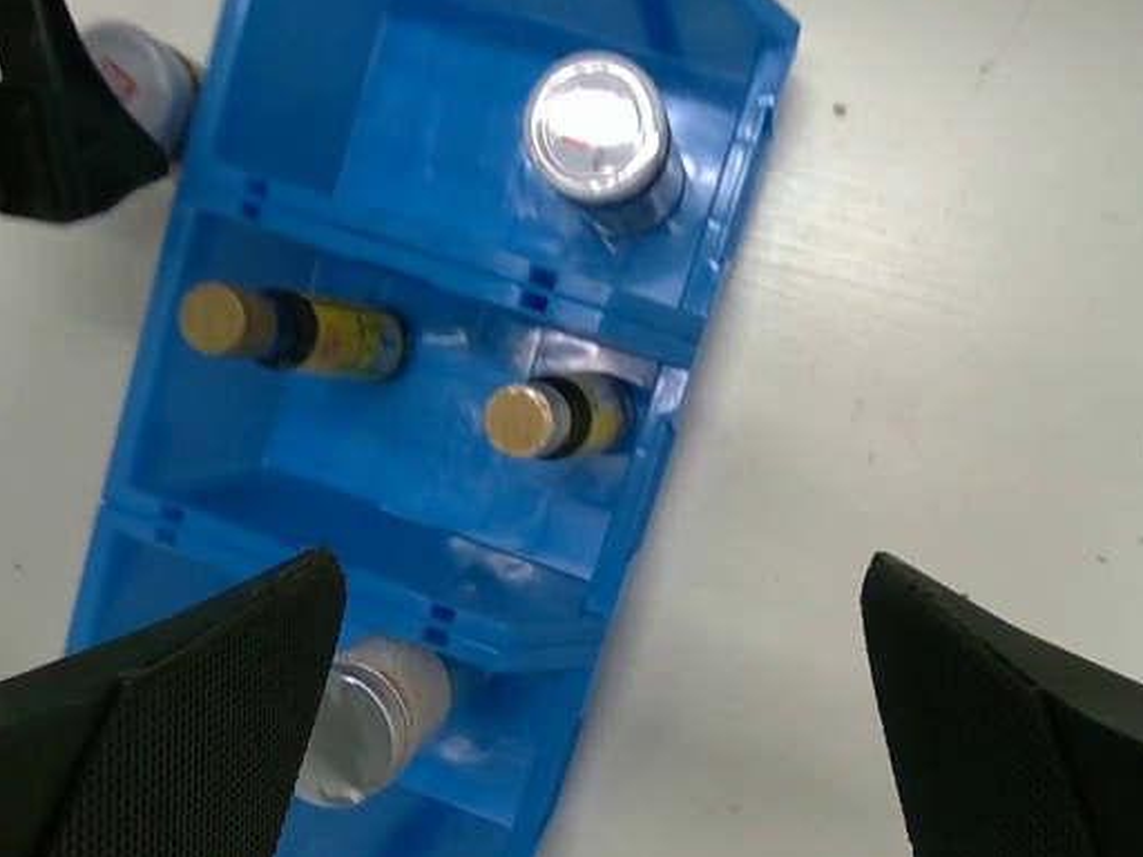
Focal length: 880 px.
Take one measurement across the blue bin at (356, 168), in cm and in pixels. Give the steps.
True span ≈ 24.4 cm
Edges: (145, 331), (662, 474)
Span in the image = √((662 − 145)² + (474 − 331)²) = 536 px
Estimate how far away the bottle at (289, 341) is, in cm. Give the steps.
True span ≈ 3.3 cm
Edges: (284, 370), (299, 295)
Span in the image = √((299 − 284)² + (370 − 295)²) = 76 px
Distance = focal length × true span / span in the image = 880 × 3.3 / 76 = 38.2 cm
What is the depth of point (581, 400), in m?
0.37
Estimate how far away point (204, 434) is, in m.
0.44
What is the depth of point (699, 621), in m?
0.48
